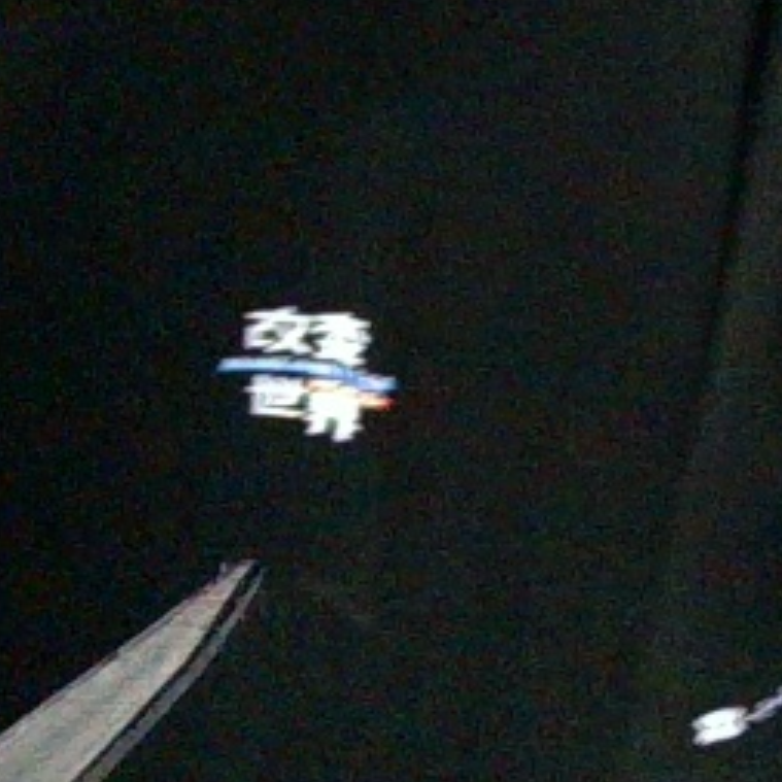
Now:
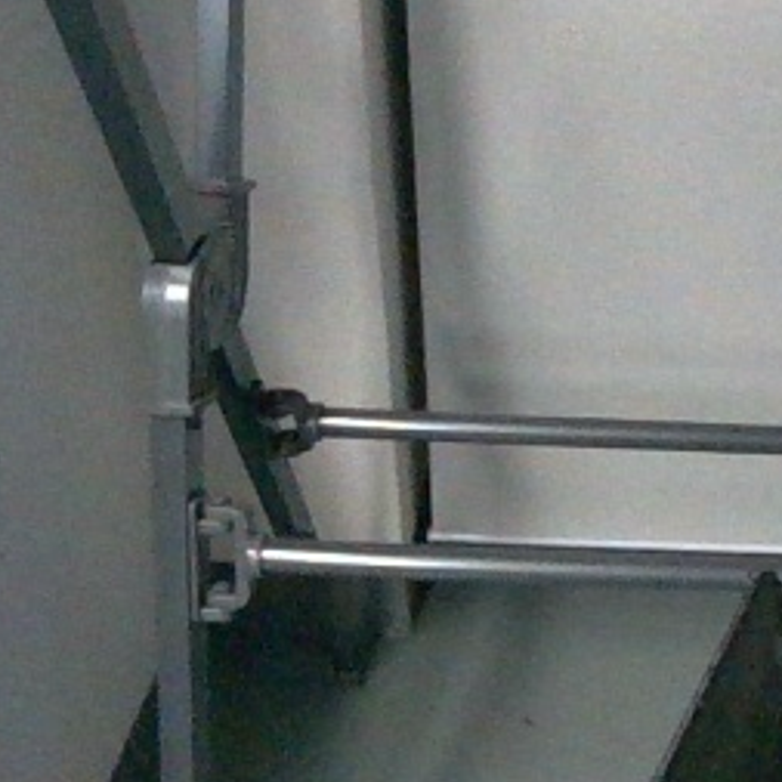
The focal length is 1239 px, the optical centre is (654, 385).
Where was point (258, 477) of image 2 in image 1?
hidden
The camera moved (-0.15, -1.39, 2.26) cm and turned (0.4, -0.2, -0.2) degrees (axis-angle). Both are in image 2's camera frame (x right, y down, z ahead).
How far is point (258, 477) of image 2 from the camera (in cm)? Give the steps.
Match in image 1: hidden, so can't triangulate
Depth ≈ 107.1 cm
